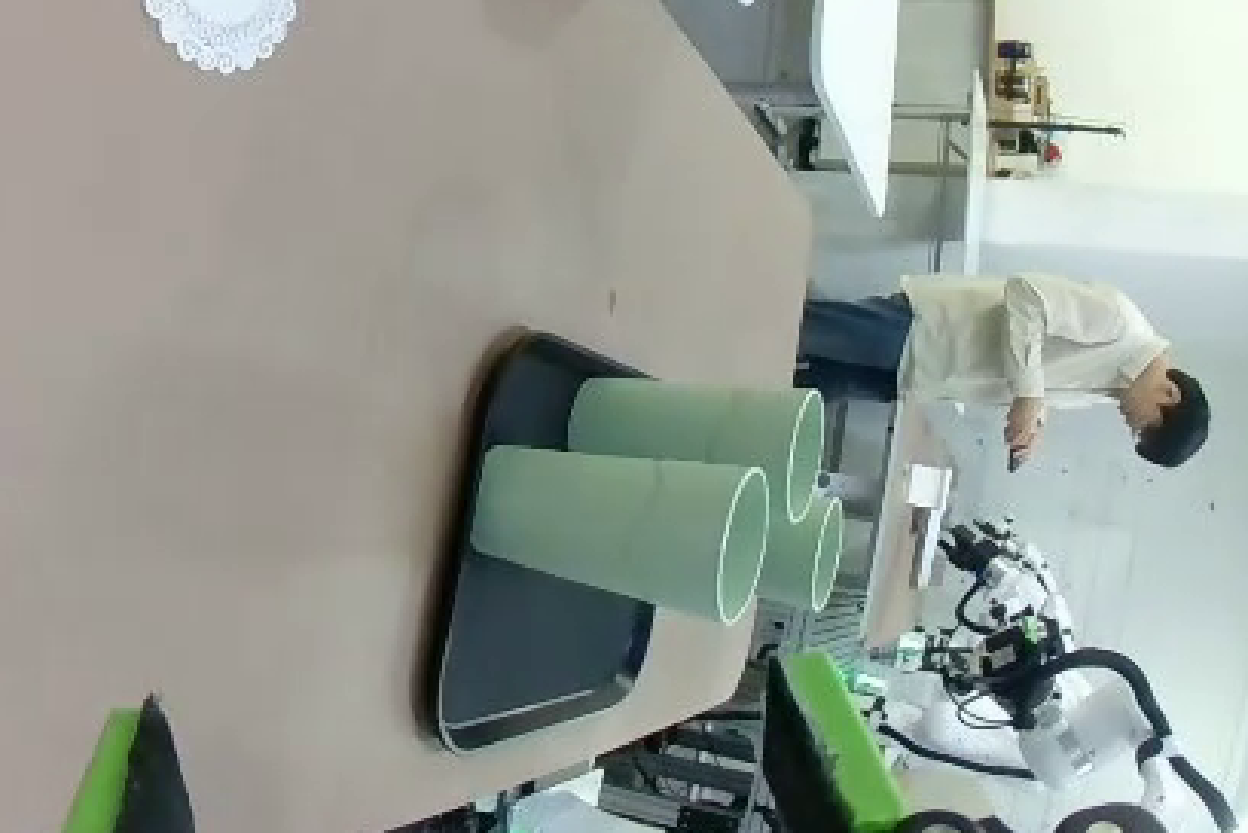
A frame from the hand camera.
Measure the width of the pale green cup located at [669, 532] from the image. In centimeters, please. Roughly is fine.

Roughly 7 centimeters.

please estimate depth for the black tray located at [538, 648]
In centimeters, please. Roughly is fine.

Depth: 73 centimeters.

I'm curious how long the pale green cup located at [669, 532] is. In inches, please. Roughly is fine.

It's 7 inches long.

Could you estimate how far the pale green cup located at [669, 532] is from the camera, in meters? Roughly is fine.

Its depth is about 0.55 meters.

